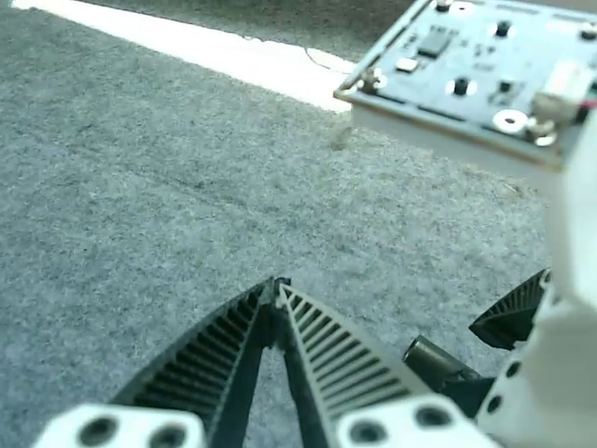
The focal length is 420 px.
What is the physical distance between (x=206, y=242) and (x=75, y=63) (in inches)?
7.24

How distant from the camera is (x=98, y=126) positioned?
0.273 meters

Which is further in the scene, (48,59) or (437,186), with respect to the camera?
(48,59)

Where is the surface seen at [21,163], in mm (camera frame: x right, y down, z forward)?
(-165, -35, 252)

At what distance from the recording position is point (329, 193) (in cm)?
25.7

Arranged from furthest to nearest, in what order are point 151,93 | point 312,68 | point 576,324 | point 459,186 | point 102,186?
point 312,68 → point 151,93 → point 459,186 → point 102,186 → point 576,324

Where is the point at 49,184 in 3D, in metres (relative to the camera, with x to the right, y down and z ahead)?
(-0.144, -0.022, 0.245)

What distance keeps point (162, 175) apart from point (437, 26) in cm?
20.5

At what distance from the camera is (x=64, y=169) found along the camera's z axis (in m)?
0.252

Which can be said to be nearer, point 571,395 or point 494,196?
point 571,395

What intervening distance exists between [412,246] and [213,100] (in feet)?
0.553

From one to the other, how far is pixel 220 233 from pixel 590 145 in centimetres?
19.2

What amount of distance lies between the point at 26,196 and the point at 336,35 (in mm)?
257

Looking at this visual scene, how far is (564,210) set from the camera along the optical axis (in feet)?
0.221

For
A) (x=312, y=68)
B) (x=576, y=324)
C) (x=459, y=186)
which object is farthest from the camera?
(x=312, y=68)

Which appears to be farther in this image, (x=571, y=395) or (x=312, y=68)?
(x=312, y=68)

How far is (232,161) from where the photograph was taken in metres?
0.265

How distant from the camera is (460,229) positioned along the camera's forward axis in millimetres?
249

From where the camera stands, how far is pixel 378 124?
0.078 meters

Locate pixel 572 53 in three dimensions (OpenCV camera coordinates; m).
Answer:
(0.048, -0.029, 0.073)

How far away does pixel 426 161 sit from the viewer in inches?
10.96

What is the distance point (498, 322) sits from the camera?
0.170 m

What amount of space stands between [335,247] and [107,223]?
0.127 m
